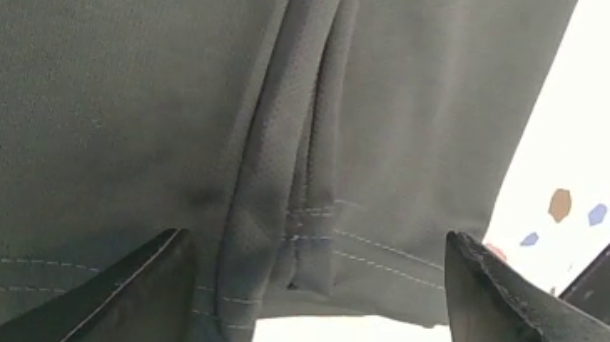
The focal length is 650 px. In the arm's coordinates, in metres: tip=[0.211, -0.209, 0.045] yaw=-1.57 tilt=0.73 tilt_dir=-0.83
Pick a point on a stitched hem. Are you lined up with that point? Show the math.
Stitched hem: pixel (360, 262)
Spot straight below the gripper: (254, 188)
Offset right in the picture: about 0.037 m
Offset up in the picture: about -0.036 m
Picture right, in the arm's axes = (cos(yaw), sin(yaw)) = (cos(-1.57), sin(-1.57)) = (0.001, -1.000)
Picture up, in the arm's axes = (-sin(yaw), cos(yaw)) = (1.000, 0.001)
Move = offset right * picture right + offset up * picture up = 0.037 * (0.001, -1.000) + (-0.036) * (1.000, 0.001) = (-0.036, -0.037) m
New position = tip + move = (0.211, -0.209) + (-0.036, -0.037) = (0.175, -0.246) m
Distance to move = sqrt((-0.036)^2 + (-0.037)^2) = 0.052 m
Lined up (within 0.02 m)? 0.052 >= 0.02, so no
